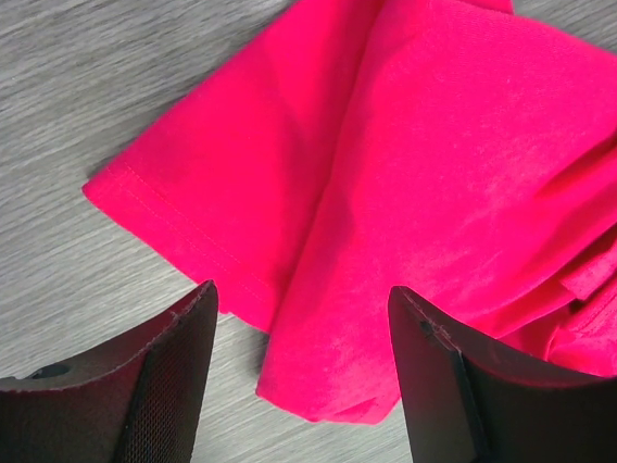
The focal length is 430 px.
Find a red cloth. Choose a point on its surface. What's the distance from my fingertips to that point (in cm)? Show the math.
Where the fingertips would meet: pixel (306, 290), depth ≈ 14.9 cm
Red cloth: pixel (415, 135), depth ≈ 16.8 cm
Forward = object depth - fingertip depth = 16.8 - 14.9 = 1.9 cm
Right of the fingertips ≈ 4.3 cm
Down from the fingertips ≈ -5.9 cm
Straight-line distance = sqrt(forward^2 + right^2 + down^2) = sqrt(1.9^2 + 4.3^2 + (-5.9)^2) = 7.5 cm
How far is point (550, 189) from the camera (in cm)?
22.1
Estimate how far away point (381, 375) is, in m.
0.221
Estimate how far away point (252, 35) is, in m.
0.163
